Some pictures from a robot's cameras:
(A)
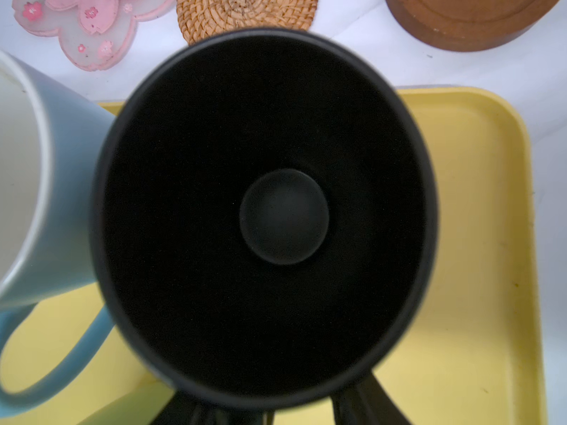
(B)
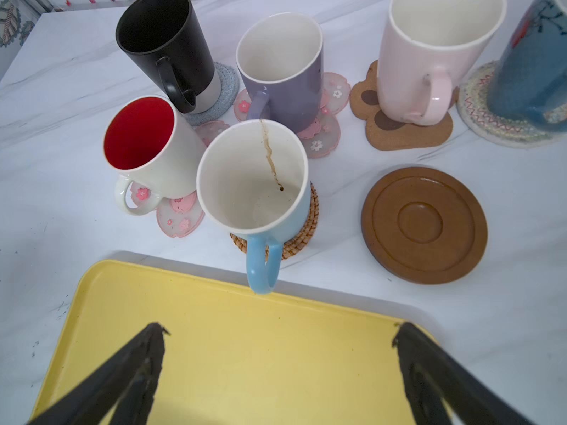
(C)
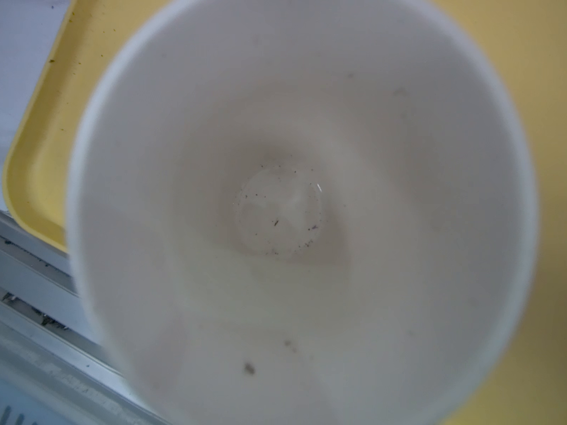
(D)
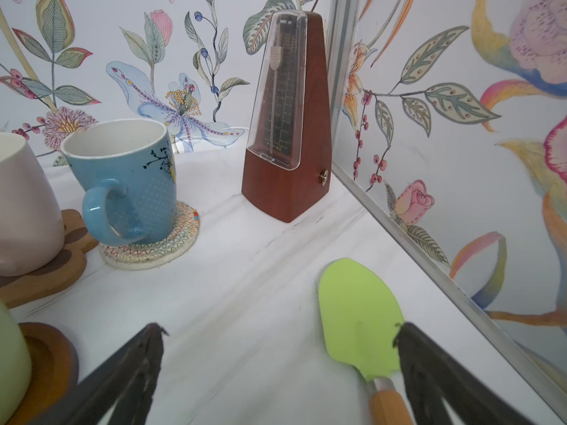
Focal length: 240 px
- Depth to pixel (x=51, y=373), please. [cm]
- 16.0 cm
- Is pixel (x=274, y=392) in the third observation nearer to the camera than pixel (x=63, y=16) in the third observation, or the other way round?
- Pixel (x=274, y=392) in the third observation
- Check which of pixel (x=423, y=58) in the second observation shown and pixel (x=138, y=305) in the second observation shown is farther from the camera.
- Pixel (x=138, y=305) in the second observation shown
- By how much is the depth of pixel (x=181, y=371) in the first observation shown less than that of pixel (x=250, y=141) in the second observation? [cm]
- 13.4 cm
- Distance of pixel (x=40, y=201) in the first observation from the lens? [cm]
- 6.2 cm
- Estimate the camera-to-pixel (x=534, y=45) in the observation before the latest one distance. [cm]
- 13.8 cm
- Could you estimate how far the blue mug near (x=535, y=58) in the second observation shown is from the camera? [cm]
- 18.7 cm
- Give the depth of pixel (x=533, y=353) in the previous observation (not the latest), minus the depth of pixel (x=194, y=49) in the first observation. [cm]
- 8.3 cm
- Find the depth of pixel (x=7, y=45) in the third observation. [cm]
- 15.4 cm
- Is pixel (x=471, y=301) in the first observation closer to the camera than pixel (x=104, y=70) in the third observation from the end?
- Yes
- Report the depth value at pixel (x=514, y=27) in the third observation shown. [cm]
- 13.8 cm
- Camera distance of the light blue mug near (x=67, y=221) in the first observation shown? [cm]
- 6.9 cm
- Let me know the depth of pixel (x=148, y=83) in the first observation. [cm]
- 6.1 cm
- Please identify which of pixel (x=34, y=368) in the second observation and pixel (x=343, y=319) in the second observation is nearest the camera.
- Pixel (x=343, y=319) in the second observation
